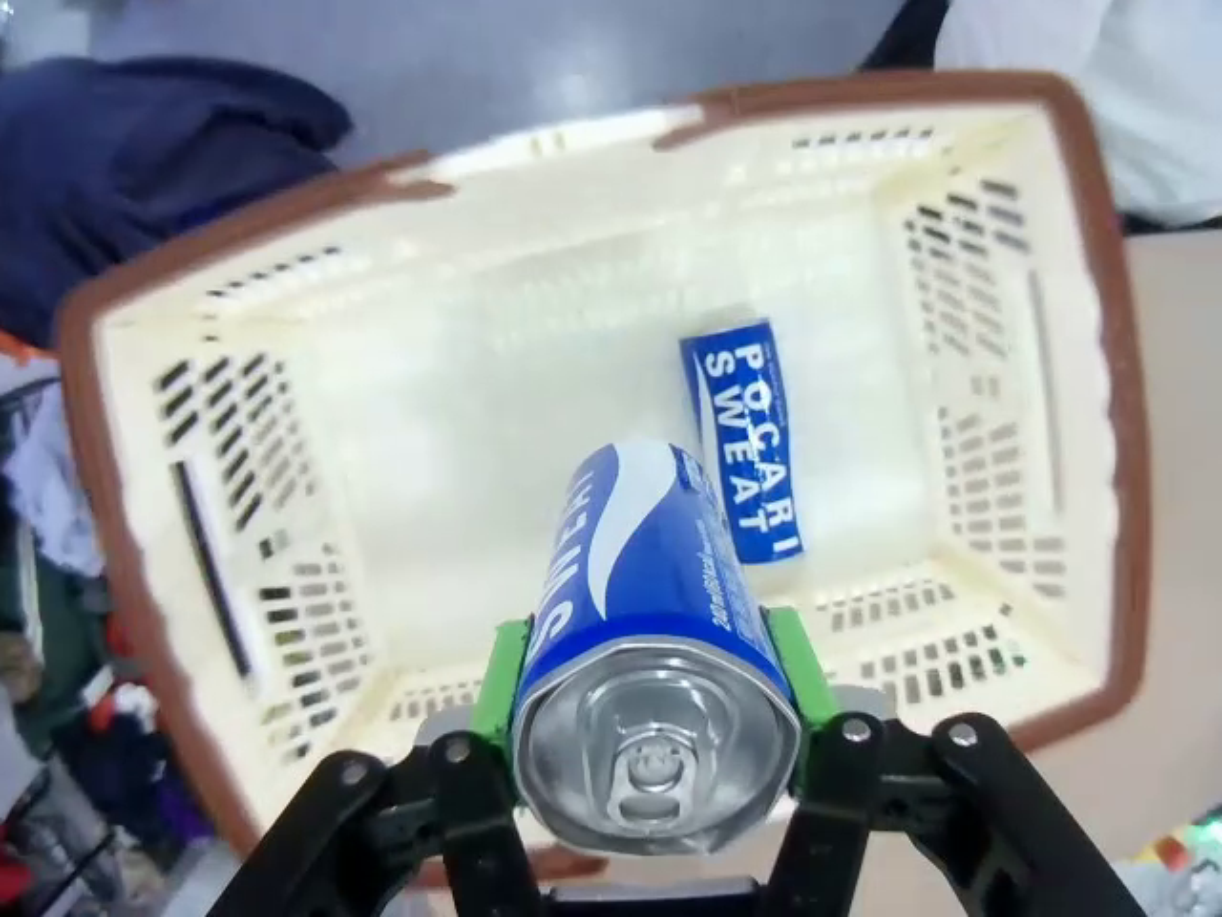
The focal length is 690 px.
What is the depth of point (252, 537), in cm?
30.4
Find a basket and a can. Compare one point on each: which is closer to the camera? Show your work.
Basket: pixel (340, 396), depth ≈ 39.9 cm
Can: pixel (732, 363), depth ≈ 35.3 cm
Comparison: 35.3 < 39.9
Closer: can
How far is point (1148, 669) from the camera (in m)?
0.439
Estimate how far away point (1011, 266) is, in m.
0.256
